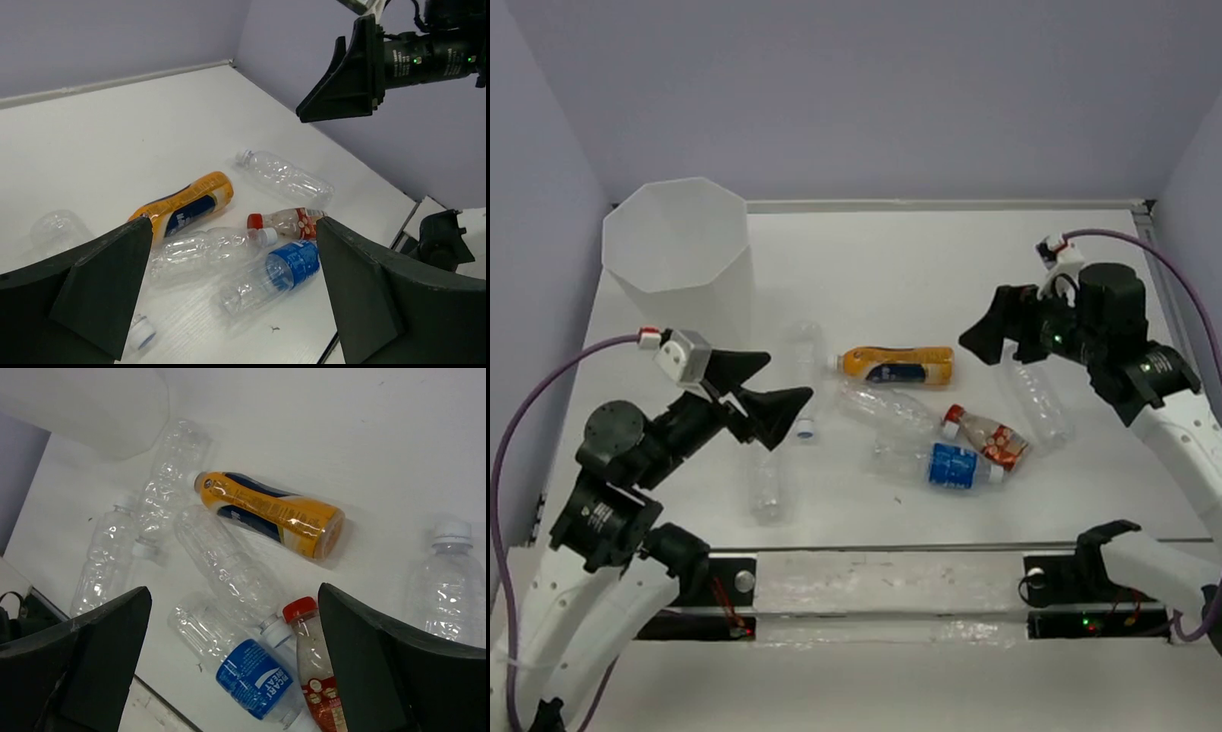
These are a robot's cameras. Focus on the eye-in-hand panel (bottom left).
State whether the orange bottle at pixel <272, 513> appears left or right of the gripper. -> Right.
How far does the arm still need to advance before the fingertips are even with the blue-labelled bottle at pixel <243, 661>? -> Roughly 3.8 cm.
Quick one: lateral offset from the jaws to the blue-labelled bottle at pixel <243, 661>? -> Right 0.4 cm.
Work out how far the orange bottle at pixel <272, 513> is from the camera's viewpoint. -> Roughly 33.3 cm.
